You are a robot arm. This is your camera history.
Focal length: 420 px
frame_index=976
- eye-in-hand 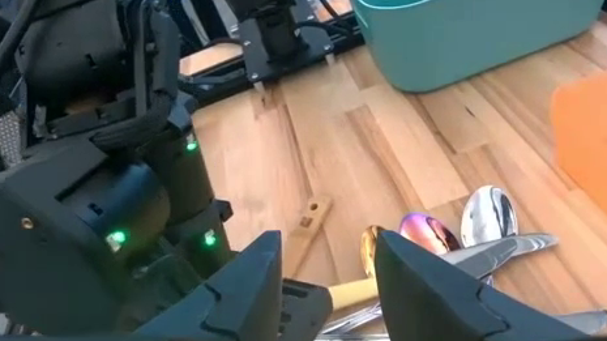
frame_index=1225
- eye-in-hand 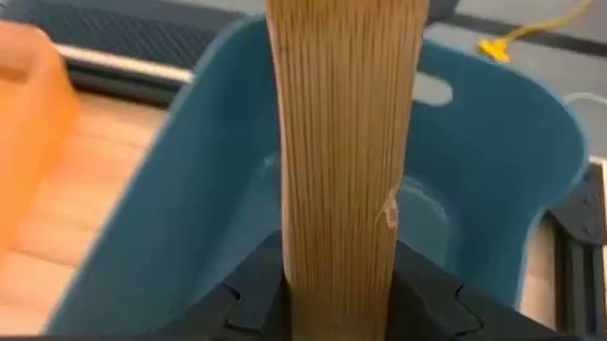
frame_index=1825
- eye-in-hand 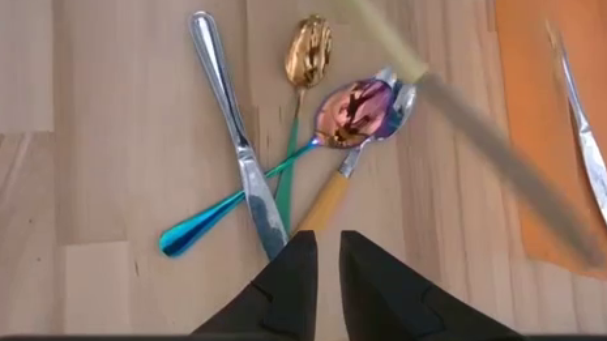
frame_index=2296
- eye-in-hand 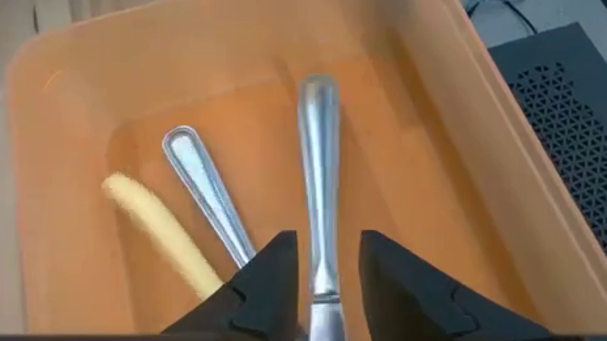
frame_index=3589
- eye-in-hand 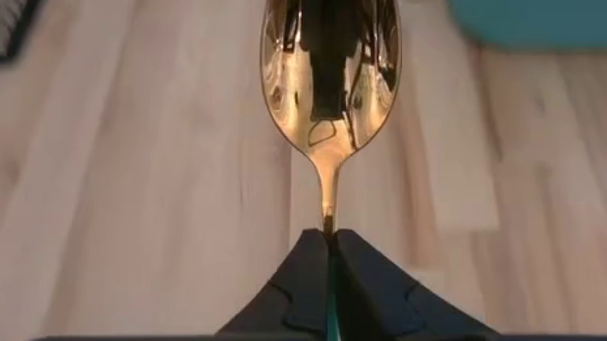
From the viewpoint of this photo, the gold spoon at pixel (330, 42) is 0.108 m away.
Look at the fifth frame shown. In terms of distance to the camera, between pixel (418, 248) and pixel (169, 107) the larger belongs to pixel (169, 107).
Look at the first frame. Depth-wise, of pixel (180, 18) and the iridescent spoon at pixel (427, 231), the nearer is the iridescent spoon at pixel (427, 231).
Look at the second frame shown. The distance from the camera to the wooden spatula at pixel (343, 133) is 0.067 m.
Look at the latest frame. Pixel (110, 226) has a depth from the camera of 0.263 m.
